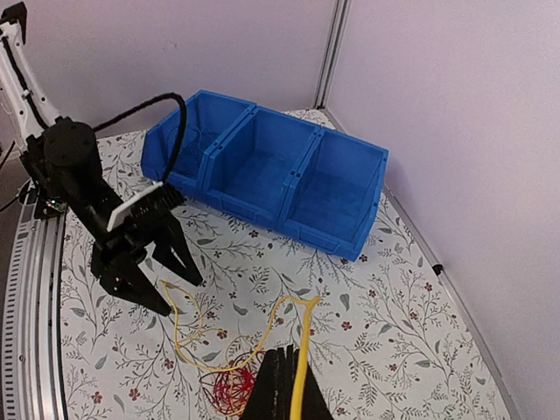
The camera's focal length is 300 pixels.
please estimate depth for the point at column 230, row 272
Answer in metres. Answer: 0.496m
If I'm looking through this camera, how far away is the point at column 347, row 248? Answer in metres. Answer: 0.493m
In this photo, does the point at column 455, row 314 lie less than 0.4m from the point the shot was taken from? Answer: no
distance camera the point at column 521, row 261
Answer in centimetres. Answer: 37.8cm
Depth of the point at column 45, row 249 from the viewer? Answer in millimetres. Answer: 458mm
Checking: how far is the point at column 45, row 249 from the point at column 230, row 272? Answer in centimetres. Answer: 38.1cm
